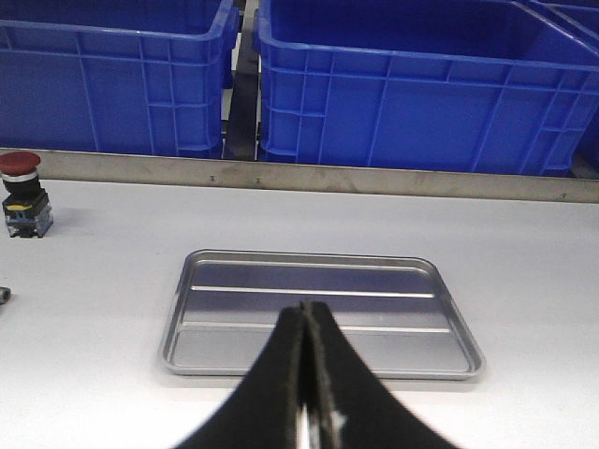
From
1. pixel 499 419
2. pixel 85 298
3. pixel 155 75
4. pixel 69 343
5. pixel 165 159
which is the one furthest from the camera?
pixel 165 159

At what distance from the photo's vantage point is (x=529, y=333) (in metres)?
0.39

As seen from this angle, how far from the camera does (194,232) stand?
1.587 ft

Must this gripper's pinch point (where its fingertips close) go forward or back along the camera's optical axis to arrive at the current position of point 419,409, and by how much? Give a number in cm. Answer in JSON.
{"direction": "forward", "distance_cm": 19.7}

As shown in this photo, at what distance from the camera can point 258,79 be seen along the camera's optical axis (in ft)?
2.58

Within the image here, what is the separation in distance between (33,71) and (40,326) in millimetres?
295

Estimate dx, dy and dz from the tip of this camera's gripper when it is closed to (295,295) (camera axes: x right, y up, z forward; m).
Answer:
(-0.004, -0.039, 0.288)

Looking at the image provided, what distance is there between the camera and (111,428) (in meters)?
0.28

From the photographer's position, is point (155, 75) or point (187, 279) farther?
point (155, 75)

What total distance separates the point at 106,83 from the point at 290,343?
1.633 ft

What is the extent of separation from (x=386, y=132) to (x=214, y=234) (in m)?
0.24

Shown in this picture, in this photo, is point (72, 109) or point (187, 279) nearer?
point (187, 279)

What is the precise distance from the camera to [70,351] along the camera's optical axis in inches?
13.11

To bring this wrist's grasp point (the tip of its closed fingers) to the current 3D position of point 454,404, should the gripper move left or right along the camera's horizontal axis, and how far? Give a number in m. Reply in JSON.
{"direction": "right", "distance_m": 0.106}

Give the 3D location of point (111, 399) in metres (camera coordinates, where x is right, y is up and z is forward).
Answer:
(-0.119, -0.120, 0.301)

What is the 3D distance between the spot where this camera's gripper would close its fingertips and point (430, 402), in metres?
0.24

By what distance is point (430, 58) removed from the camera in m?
0.50

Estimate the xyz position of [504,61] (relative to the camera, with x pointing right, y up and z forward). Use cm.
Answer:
(23.0, 16.8, 51.3)

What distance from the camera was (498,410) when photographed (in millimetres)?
318

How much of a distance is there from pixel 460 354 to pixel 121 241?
12.84 inches

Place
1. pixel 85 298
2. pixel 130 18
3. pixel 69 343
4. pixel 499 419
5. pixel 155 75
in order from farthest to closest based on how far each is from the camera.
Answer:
pixel 130 18 → pixel 155 75 → pixel 85 298 → pixel 69 343 → pixel 499 419

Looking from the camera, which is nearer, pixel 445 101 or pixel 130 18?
pixel 445 101

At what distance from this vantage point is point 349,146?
573 millimetres

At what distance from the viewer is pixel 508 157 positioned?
0.59 meters

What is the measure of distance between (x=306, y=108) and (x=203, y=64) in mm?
125

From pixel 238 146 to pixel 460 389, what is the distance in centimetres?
39.6

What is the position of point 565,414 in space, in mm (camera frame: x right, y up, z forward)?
(185, -138, 320)
